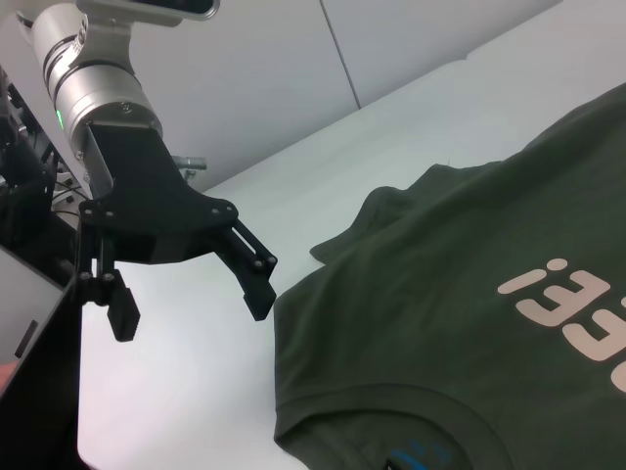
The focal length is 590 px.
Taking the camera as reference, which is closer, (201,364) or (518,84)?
(201,364)

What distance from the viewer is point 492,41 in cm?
86.1

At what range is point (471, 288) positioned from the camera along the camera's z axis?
432 mm

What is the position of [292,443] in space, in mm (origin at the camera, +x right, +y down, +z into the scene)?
(-17, 131, 378)

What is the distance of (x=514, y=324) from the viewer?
388 millimetres

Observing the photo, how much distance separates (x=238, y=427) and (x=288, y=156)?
46.8 centimetres

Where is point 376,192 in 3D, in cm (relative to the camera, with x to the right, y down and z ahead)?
(5.7, -4.5, 59.3)

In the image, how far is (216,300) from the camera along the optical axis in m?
0.568

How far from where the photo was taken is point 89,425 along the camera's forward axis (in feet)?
1.579

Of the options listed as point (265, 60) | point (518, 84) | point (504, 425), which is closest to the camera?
point (504, 425)

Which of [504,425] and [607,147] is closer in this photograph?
[504,425]

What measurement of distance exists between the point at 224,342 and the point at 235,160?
0.403m

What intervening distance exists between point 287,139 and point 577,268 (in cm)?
53.3

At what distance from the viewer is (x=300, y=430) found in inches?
15.15

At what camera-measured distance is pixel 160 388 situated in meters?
0.485

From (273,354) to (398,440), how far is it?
0.143m

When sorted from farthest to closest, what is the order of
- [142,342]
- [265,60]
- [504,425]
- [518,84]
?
1. [265,60]
2. [518,84]
3. [142,342]
4. [504,425]

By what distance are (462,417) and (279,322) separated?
17.8cm

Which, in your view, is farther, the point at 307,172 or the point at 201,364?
the point at 307,172

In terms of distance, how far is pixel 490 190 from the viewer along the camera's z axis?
0.515 meters

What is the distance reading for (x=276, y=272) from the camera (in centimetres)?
56.7

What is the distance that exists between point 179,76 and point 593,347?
2.024 ft

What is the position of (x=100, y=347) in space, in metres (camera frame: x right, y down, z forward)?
(-0.212, 0.107, 0.579)
